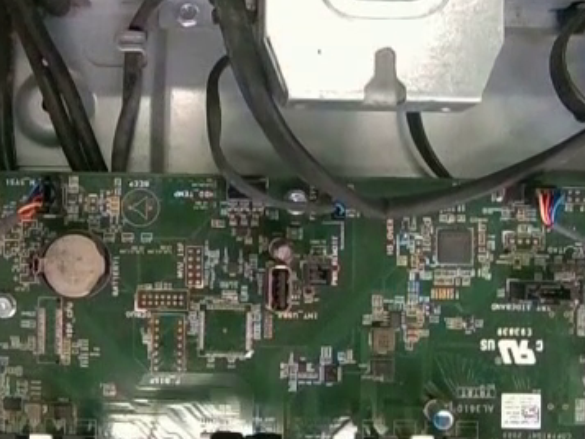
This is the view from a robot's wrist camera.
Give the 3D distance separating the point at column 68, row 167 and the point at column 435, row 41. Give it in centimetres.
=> 13.9 cm
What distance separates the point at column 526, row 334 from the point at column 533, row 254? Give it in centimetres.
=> 2.6 cm
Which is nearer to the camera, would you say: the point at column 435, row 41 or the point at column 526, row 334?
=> The point at column 435, row 41
